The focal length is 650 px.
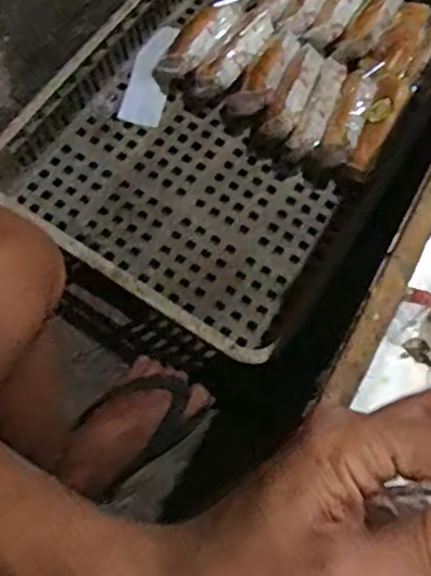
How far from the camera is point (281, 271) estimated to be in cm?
79.7

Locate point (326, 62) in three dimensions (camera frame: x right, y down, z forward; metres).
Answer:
(0.146, -0.297, 0.815)

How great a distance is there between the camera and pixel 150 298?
714 mm

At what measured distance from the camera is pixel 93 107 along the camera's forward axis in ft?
2.825

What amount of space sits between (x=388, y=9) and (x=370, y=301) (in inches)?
22.01

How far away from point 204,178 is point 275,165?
9.3 centimetres

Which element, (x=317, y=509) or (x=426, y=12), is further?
(x=426, y=12)

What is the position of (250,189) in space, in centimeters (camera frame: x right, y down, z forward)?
(4.6, -12.8, 83.0)

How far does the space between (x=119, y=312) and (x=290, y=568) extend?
60.4 centimetres

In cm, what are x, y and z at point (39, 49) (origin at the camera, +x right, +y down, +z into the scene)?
(-26.1, -35.3, 93.4)

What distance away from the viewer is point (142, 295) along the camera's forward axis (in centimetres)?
71.3

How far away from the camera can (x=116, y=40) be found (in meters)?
0.832

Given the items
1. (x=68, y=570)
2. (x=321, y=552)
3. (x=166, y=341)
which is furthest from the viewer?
(x=166, y=341)

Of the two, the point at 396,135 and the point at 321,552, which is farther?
the point at 396,135

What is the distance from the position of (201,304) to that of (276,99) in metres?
0.277

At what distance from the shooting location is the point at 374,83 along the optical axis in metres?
0.800

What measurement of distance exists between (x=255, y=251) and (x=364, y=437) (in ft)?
1.955

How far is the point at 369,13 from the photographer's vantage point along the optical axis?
33.17 inches

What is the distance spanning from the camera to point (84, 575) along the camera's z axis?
0.233 metres

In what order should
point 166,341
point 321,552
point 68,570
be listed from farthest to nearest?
point 166,341 → point 68,570 → point 321,552

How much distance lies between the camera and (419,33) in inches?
32.74

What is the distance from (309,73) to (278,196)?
16.6 centimetres
